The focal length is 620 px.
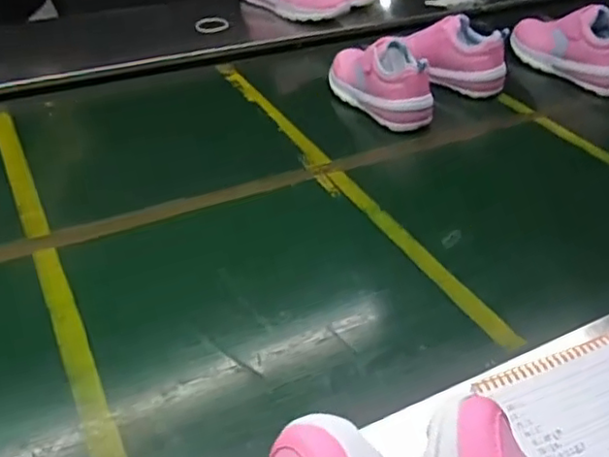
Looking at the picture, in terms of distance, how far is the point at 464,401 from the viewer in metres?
0.301

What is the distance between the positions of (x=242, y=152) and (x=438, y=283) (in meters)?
0.606

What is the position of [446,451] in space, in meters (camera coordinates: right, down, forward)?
(0.065, 0.101, 0.281)

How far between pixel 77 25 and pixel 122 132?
211mm

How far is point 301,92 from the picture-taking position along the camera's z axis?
1.256 metres

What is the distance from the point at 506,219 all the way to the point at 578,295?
15.0cm

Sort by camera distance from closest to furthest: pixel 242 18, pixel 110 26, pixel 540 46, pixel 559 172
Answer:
pixel 559 172 < pixel 540 46 < pixel 110 26 < pixel 242 18

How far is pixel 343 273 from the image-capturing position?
660 mm

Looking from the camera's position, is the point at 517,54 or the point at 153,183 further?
the point at 153,183

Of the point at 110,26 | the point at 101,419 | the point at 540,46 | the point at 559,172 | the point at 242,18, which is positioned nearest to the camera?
the point at 101,419

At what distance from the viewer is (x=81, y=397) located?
53.0cm

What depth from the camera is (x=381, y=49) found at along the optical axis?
0.887 metres

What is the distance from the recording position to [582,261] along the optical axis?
808 mm

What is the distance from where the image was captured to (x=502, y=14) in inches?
49.64

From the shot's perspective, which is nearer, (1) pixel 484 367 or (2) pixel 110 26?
(1) pixel 484 367

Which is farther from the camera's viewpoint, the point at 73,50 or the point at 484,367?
the point at 73,50

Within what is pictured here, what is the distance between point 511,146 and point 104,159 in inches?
29.06

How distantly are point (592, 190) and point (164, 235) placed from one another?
559 millimetres

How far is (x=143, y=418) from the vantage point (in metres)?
0.513

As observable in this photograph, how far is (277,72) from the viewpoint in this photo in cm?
125.9

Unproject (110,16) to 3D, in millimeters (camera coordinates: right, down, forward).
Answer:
(-366, -399, 1203)

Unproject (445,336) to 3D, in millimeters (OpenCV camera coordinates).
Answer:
(133, 101, 581)

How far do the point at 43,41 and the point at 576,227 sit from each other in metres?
0.942
